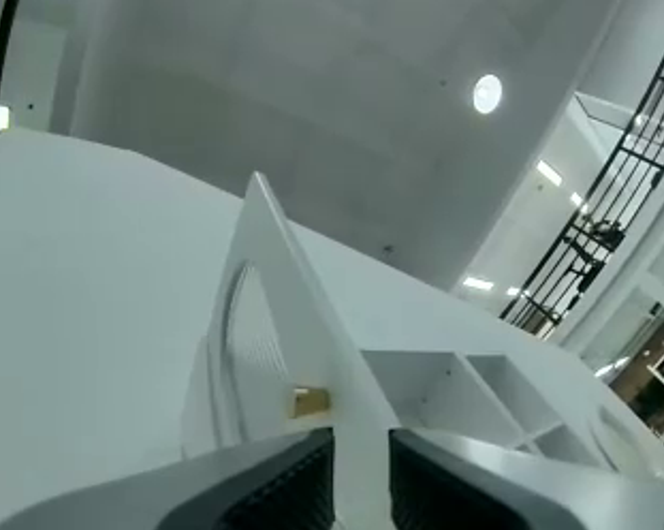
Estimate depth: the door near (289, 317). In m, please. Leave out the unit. 0.21
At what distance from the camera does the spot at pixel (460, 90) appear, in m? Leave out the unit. 4.83
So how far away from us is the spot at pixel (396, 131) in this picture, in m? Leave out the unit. 5.03
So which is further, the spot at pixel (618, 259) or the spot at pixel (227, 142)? spot at pixel (227, 142)
